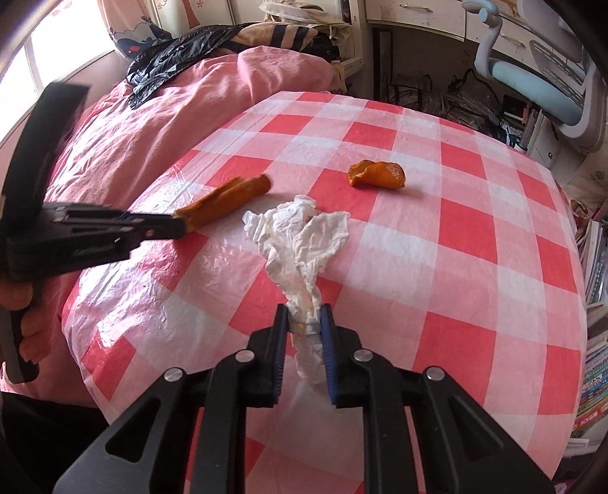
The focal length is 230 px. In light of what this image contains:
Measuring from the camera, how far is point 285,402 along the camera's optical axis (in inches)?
4.23

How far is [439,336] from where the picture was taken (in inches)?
4.55

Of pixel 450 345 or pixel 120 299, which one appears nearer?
pixel 450 345

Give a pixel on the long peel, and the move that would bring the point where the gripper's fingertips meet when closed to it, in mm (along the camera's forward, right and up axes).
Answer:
(227, 200), offset (50, -63, 81)

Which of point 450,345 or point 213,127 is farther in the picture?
point 213,127

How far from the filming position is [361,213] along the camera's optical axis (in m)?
0.174

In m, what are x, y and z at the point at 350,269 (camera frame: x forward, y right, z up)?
(0.149, 0.030, -0.009)

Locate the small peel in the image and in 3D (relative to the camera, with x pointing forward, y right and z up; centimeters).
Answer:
[377, 175], at (17.6, 6.0, 6.5)

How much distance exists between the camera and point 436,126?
0.242 metres

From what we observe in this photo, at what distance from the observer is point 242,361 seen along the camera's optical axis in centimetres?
7.1

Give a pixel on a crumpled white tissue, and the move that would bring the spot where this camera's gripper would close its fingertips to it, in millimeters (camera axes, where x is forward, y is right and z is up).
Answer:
(300, 243), offset (3, -3, 43)

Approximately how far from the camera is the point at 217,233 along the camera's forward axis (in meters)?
0.180

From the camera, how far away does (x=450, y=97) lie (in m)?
0.842

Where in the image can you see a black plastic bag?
(171, 61)

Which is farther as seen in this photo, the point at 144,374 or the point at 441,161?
the point at 441,161

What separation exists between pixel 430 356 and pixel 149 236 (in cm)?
19.6

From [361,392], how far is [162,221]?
0.167m

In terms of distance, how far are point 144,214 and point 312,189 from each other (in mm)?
141

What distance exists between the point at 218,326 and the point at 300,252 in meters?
0.070

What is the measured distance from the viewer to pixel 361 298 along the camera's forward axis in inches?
5.40

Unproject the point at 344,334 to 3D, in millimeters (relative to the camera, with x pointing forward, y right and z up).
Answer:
(88, 16, -31)
